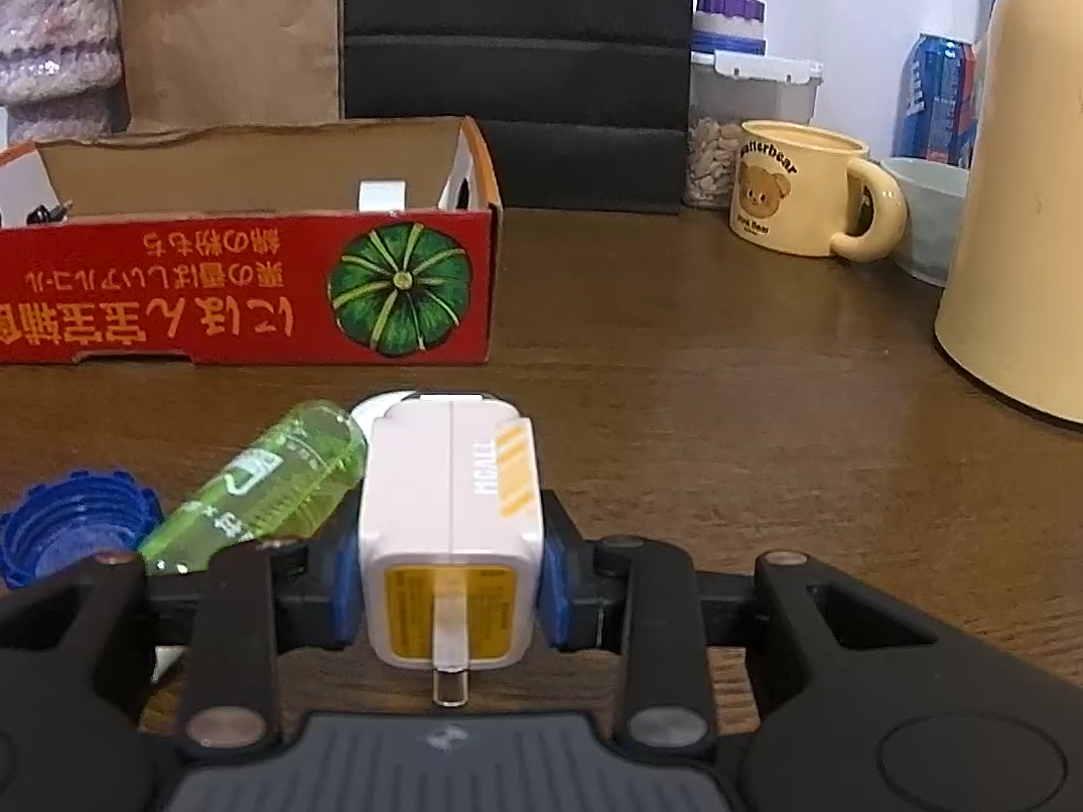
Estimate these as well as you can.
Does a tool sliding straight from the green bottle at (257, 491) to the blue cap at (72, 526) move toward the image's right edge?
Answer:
no
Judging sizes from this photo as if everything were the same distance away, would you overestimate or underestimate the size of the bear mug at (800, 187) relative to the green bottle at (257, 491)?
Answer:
underestimate
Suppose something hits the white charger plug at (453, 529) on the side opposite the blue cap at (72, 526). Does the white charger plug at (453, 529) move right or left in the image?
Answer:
left
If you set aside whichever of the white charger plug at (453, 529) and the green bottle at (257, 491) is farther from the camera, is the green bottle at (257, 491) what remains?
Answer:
no
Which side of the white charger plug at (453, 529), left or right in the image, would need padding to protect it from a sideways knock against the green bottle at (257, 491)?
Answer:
left
